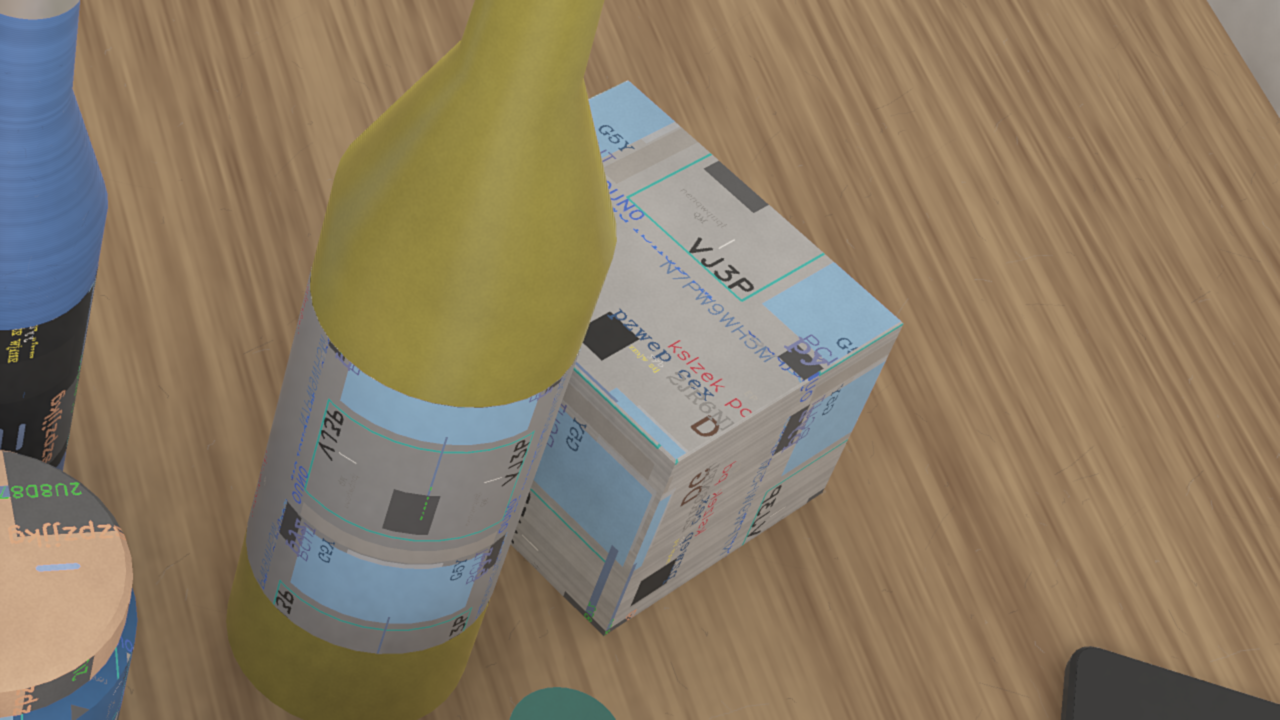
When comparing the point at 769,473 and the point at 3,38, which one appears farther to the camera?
the point at 769,473

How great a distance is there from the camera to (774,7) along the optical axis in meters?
1.123

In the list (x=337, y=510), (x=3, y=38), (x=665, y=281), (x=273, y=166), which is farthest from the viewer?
(x=273, y=166)

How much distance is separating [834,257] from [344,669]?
0.988ft

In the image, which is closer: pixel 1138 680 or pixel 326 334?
pixel 326 334

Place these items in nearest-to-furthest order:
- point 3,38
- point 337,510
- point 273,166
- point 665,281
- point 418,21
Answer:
point 3,38
point 337,510
point 665,281
point 273,166
point 418,21

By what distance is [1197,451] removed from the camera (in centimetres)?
101.1

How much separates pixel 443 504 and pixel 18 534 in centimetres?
11.7

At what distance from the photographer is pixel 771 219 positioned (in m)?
0.902

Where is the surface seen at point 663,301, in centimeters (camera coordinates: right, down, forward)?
(0.7, -1.8, 86.4)

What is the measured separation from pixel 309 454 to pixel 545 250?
0.105m

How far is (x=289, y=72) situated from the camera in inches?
40.22

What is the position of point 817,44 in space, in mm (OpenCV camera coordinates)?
(71, -127, 1114)

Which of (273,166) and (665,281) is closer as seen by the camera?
(665,281)

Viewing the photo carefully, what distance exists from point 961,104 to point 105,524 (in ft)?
1.647

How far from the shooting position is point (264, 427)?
0.903 meters

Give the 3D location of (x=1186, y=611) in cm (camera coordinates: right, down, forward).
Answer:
(18.9, 8.7, 95.5)

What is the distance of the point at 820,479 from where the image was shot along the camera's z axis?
0.935m

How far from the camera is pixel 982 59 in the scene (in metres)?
1.136

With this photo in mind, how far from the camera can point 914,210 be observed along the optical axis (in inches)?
41.76

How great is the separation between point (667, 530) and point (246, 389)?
0.155 m

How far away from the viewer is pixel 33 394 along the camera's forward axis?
0.777m

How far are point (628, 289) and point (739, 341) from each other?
0.038 metres
